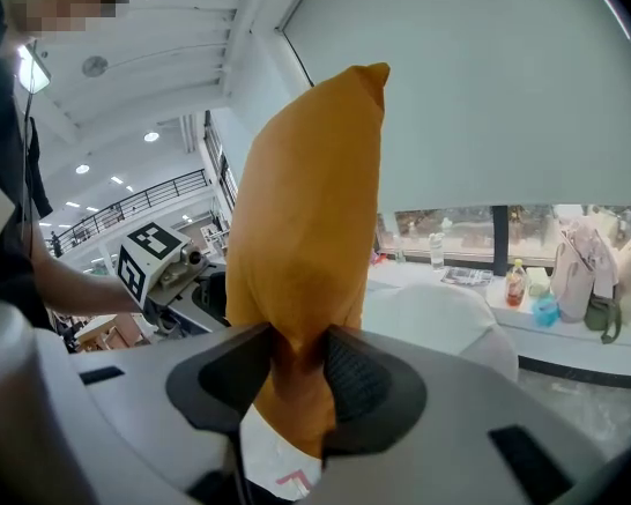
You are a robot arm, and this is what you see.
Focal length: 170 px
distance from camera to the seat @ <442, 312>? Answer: 26.5 inches.
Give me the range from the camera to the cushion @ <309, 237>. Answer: 3.9 inches.
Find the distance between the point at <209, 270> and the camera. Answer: 8.7 inches.
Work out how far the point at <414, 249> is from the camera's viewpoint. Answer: 49.6 inches.
